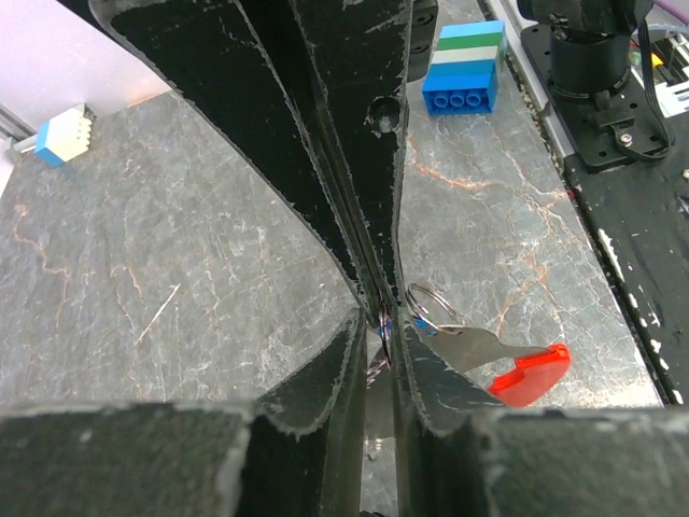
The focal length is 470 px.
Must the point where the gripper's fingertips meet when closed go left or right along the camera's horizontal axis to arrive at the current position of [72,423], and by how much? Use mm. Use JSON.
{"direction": "left", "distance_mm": 30}

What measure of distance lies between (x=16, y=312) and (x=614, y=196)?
0.62 m

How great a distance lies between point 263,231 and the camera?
0.47 meters

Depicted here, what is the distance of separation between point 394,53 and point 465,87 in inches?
14.34

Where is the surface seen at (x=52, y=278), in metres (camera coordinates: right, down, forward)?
(-0.331, 0.023, 0.556)

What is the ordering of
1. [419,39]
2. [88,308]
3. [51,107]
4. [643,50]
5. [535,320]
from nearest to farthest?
[419,39] → [535,320] → [643,50] → [88,308] → [51,107]

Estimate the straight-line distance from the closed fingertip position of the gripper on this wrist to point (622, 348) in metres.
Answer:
0.23

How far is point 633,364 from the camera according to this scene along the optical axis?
0.28 metres

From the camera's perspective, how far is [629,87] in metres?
0.38

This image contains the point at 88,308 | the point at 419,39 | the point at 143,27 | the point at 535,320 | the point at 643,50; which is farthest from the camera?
the point at 88,308

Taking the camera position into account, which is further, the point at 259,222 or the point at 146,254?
the point at 146,254

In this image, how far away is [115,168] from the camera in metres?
0.63

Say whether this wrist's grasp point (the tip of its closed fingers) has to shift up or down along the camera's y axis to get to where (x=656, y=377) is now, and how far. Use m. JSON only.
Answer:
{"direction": "down", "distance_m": 0.057}

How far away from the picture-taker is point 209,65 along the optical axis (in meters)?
0.09

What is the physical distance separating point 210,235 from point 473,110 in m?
0.29

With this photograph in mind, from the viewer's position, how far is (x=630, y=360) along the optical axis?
0.931ft

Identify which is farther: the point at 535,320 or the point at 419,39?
the point at 535,320

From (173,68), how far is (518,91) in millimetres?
423

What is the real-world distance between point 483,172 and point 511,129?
5.4 centimetres

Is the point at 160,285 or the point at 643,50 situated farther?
the point at 160,285

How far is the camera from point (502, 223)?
37.0 centimetres

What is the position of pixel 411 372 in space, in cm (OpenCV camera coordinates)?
(1.3, 2.2, 9.1)

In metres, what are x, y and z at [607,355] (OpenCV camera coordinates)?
(0.173, 0.064, 0.291)

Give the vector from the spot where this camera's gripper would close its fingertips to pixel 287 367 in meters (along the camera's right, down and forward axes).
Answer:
(-0.055, 0.069, 0.230)

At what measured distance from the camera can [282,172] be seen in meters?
0.11

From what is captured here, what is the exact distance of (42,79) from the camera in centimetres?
71.3

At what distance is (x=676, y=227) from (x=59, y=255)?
0.63 m
